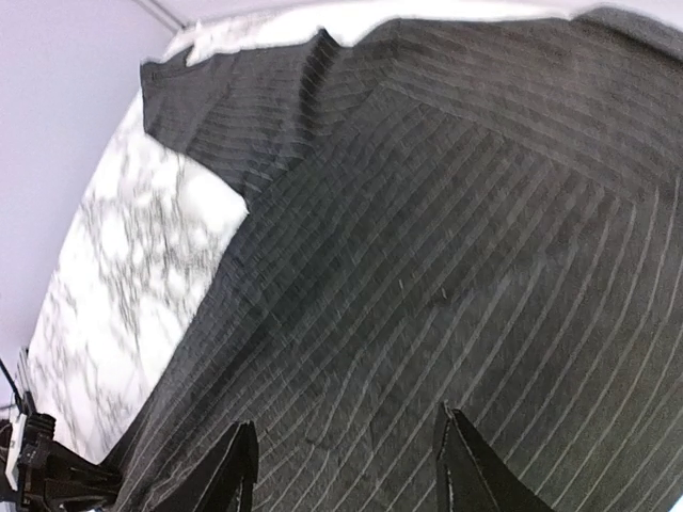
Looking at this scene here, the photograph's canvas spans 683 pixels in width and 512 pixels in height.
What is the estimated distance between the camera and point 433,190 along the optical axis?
20.8cm

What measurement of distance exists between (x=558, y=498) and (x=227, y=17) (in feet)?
2.086

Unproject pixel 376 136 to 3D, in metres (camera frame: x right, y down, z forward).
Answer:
(0.030, -0.080, 0.241)

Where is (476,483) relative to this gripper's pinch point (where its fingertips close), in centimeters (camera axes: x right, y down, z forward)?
(2.7, -0.6, -3.4)

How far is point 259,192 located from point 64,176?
50.7cm

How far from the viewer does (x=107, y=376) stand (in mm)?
341

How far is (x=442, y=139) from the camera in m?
0.214

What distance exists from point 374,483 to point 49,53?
0.738 metres

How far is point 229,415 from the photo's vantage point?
229 mm

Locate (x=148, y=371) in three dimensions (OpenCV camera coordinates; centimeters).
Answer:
(-17.2, 11.1, 30.3)

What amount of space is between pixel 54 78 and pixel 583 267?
0.748 metres

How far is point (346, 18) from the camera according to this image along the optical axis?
314 mm

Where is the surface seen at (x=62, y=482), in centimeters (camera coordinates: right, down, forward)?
(-25.6, 21.8, 23.4)

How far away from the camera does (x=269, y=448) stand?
21.2cm

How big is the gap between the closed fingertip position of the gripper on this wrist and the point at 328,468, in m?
0.121

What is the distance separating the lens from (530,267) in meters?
0.169

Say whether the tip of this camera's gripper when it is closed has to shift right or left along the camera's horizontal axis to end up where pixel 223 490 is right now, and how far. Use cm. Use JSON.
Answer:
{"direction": "left", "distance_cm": 2.4}

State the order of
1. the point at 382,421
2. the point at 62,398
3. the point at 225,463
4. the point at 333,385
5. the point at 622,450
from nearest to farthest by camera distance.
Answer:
the point at 225,463 < the point at 622,450 < the point at 382,421 < the point at 333,385 < the point at 62,398

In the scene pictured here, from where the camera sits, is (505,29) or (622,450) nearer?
(622,450)

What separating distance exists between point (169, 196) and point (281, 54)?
0.630ft

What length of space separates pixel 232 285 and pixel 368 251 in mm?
109

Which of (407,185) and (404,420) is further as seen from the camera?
(407,185)

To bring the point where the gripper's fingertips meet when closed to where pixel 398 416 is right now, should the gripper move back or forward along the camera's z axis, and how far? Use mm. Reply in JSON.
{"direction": "forward", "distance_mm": 82}

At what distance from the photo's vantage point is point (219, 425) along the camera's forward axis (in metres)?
0.231

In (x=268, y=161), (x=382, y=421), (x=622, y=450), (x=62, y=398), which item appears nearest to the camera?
(x=622, y=450)

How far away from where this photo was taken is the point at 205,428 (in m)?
0.239

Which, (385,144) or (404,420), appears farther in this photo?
(385,144)
